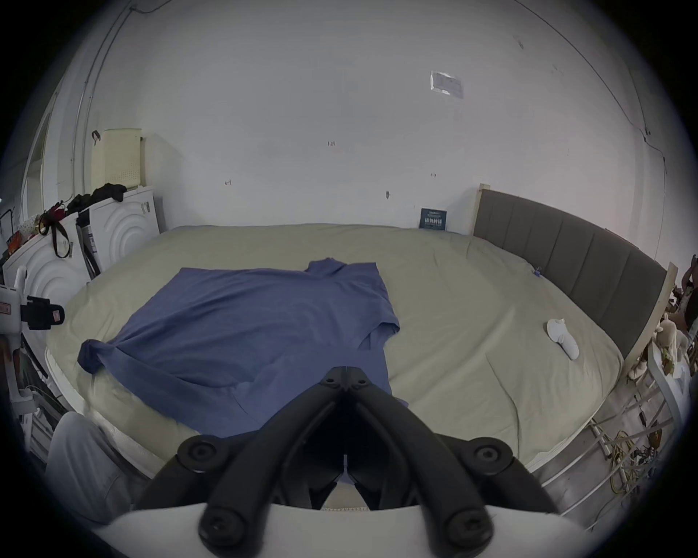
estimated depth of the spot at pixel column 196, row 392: 21.6 cm.
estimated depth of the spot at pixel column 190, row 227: 103.1 cm.
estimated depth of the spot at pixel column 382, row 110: 89.0 cm.
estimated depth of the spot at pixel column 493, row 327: 39.1 cm.
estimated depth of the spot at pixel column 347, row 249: 75.5 cm.
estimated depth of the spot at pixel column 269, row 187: 108.2 cm.
